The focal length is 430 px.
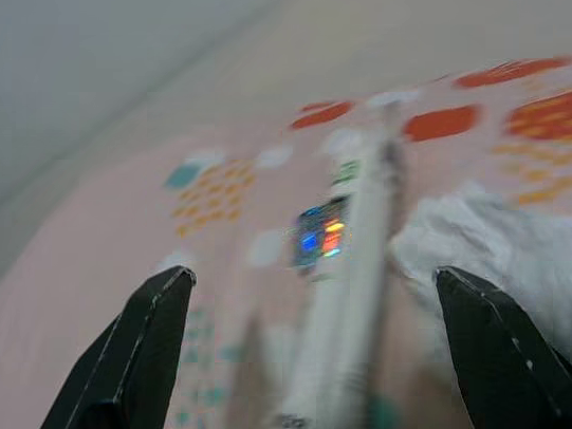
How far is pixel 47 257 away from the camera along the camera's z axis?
1.063 feet

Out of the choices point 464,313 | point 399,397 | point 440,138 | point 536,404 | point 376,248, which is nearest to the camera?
point 536,404

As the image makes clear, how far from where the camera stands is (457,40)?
0.423m

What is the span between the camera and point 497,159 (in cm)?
15.1

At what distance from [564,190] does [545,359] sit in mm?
75

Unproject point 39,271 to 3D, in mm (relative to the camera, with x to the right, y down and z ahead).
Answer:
(-182, 42, 316)

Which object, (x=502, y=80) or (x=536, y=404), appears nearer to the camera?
(x=536, y=404)

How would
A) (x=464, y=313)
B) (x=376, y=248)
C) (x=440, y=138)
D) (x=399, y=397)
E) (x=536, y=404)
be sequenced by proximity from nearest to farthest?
(x=536, y=404) < (x=464, y=313) < (x=399, y=397) < (x=376, y=248) < (x=440, y=138)

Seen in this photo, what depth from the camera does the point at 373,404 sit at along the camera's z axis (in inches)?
4.95

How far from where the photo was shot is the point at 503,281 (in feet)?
0.374

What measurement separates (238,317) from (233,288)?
15 mm

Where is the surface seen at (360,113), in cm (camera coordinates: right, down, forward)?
(4.0, -5.6, 23.7)

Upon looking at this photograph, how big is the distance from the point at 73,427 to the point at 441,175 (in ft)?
0.451

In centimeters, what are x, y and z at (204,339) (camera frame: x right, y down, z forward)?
(-3.5, 5.4, 18.7)

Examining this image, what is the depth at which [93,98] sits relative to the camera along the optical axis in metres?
0.815

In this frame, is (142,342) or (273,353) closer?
(142,342)

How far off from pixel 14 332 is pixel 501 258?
0.304 m

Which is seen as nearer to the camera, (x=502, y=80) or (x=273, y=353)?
(x=273, y=353)

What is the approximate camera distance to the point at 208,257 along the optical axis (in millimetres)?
214

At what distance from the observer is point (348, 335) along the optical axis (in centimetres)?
13.7

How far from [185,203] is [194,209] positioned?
0.042 ft

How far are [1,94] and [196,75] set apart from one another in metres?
0.363

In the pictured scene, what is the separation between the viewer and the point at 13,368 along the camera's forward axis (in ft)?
0.878
